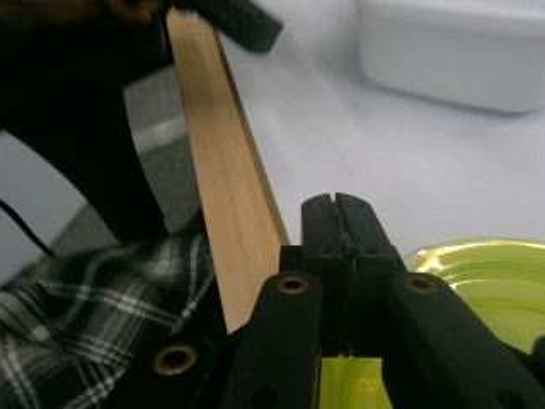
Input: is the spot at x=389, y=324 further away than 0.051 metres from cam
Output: Yes.
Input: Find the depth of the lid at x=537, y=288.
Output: Maybe 14.7 centimetres.
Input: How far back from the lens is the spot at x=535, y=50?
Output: Estimated at 16.3 centimetres.
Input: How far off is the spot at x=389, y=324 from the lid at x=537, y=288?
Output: About 11.8 centimetres, straight-line.
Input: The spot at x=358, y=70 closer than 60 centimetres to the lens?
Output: Yes.
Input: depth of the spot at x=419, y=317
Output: The camera is 6.1 centimetres from the spot at x=419, y=317.
